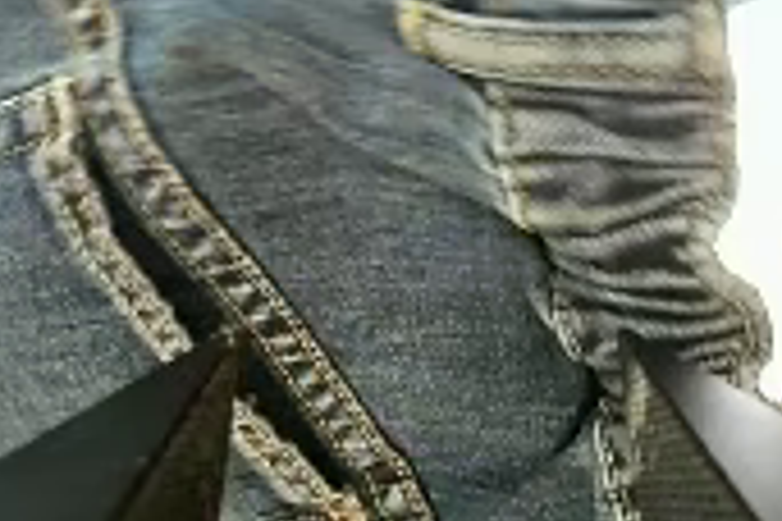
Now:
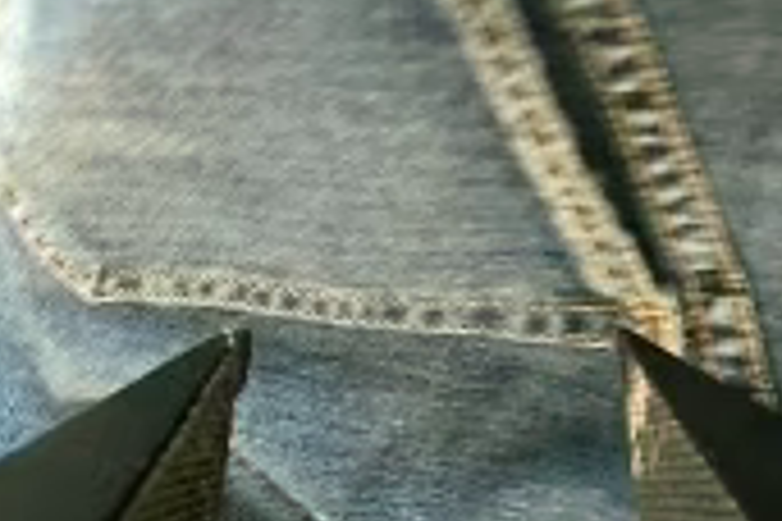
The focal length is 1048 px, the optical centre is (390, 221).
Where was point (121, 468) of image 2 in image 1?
on the gripper
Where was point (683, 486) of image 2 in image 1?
on the gripper
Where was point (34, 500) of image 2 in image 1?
on the gripper
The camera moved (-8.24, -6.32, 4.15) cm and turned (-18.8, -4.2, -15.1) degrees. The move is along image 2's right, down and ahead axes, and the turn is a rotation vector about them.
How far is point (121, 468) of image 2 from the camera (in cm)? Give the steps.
In image 1: it moves with the camera, so can't triangulate
Depth by eye: about 11.8 cm
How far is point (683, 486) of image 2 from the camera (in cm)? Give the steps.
In image 1: it moves with the camera, so can't triangulate
Depth by eye: about 13.9 cm
